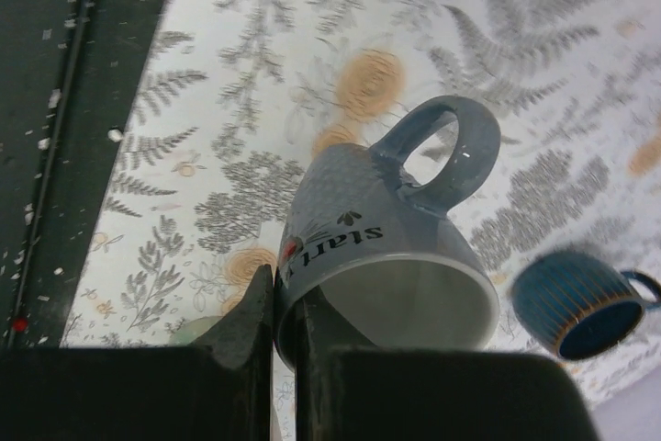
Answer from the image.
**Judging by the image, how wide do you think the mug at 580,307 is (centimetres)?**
8.1 centimetres

